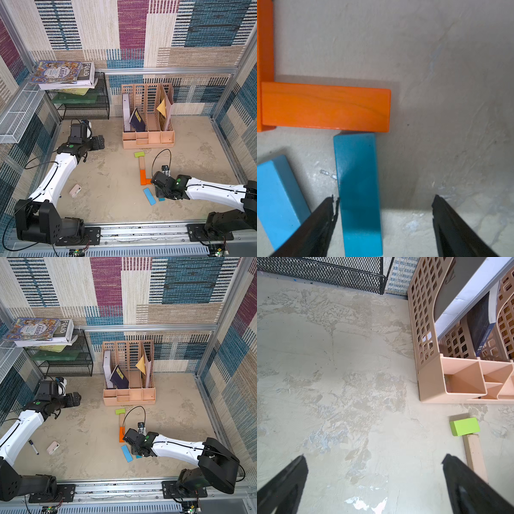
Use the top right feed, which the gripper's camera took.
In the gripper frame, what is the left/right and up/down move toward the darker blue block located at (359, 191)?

0.019 meters to the left and 0.002 meters up, then it's aligned.

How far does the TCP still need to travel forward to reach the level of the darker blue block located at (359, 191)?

The darker blue block located at (359, 191): 0.012 meters.

